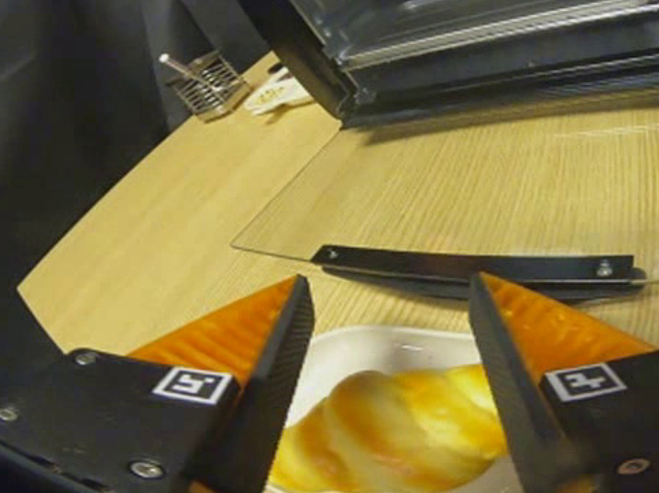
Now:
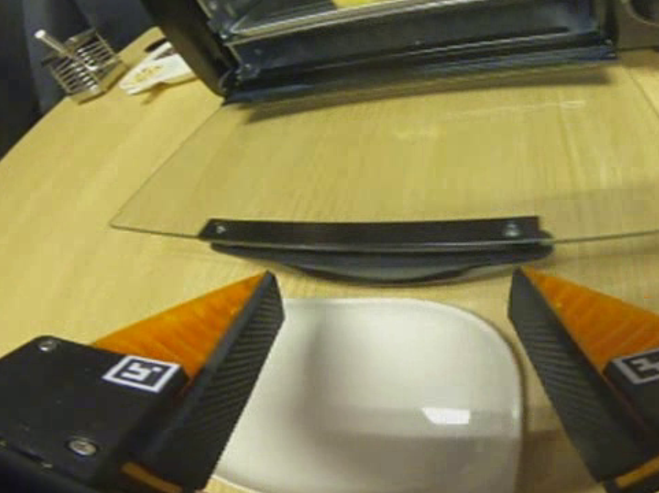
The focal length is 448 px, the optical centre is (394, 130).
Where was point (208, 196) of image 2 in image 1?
[321, 218]
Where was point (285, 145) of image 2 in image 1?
[400, 168]
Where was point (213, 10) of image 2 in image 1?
[326, 36]
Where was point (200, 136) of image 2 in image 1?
[320, 158]
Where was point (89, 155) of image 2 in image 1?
[212, 172]
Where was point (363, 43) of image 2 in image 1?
[477, 66]
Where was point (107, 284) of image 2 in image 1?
[217, 295]
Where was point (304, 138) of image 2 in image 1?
[420, 162]
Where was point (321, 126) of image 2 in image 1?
[436, 150]
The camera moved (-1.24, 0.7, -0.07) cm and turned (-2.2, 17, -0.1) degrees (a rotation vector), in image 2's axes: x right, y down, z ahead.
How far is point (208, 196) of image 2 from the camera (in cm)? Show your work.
Same point in image 1: (321, 218)
Lens distortion: too large to triangulate
Estimated depth ≈ 28.6 cm
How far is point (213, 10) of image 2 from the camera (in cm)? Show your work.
Same point in image 1: (326, 36)
Lens distortion: too large to triangulate
Estimated depth ≈ 30.6 cm
